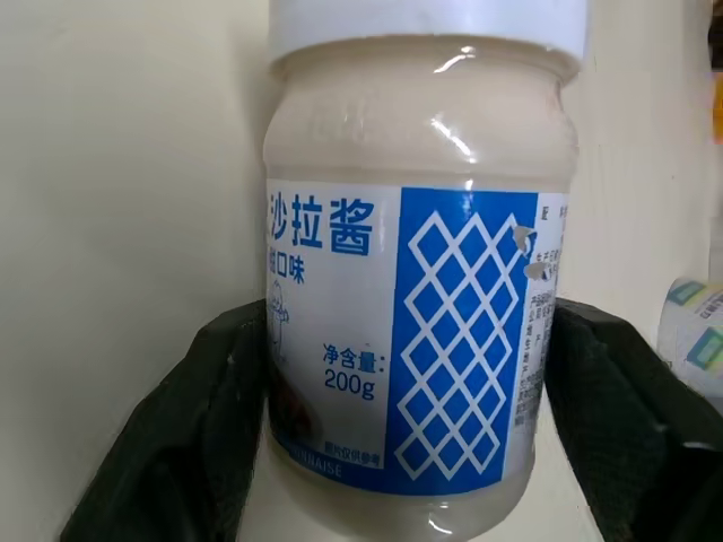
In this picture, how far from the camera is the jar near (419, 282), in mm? I'd say 64 millimeters.
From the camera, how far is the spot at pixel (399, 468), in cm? Roughly 7 centimeters.
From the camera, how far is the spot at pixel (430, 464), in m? Approximately 0.07 meters.
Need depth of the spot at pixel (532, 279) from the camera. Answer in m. Maybe 0.07 meters.
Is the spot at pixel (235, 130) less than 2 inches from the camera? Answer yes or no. no
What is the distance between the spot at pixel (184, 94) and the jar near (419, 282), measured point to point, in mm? Looks like 61 millimeters.
